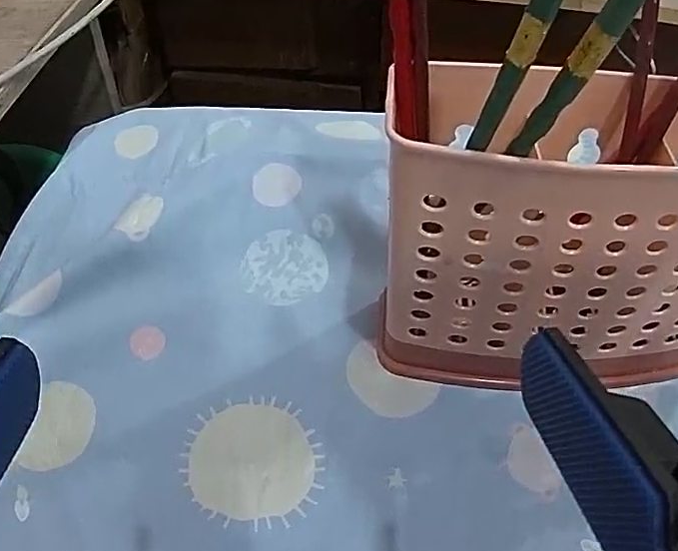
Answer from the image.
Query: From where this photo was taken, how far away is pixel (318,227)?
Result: 36.8 centimeters
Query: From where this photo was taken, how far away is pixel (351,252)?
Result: 36.3 centimeters
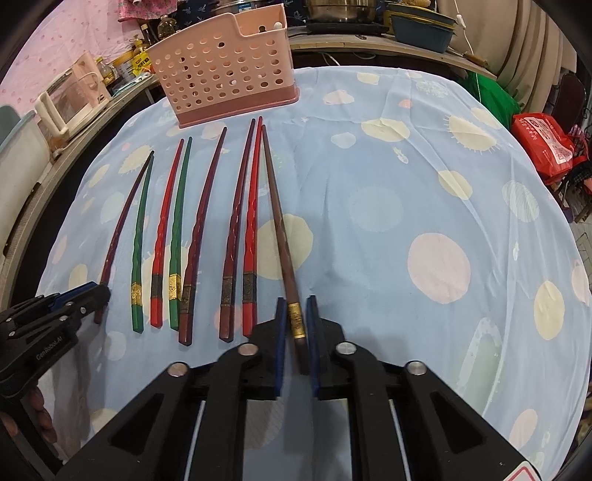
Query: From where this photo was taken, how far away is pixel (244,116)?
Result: 25.2 centimeters
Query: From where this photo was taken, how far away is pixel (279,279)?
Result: 13.6 centimeters
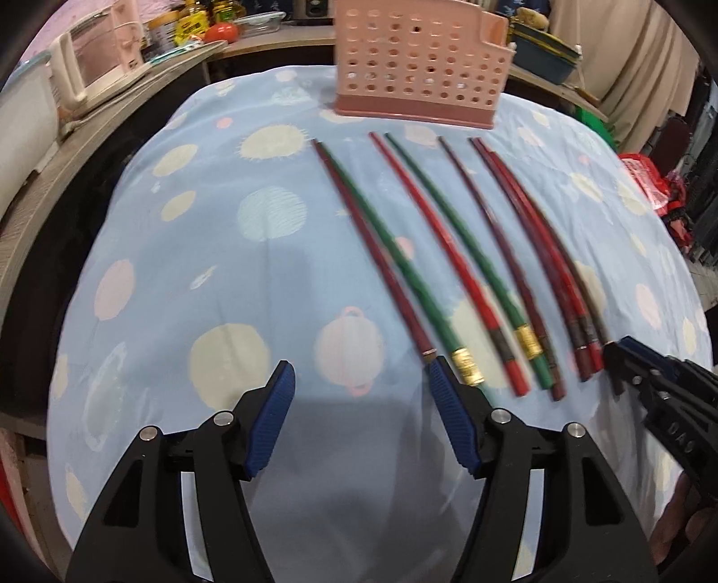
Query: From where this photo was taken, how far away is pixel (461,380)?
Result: 12.6 centimeters
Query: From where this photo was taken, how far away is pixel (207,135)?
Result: 22.7 centimeters
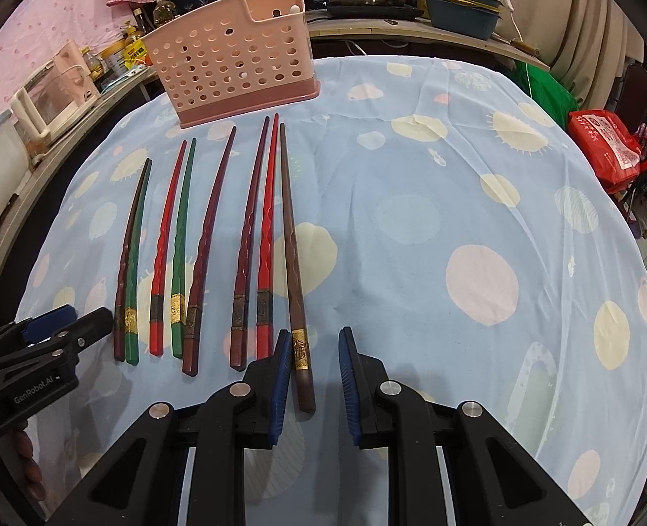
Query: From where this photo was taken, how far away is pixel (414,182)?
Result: 17.1 centimeters
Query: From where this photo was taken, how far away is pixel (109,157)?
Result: 29.4 centimeters
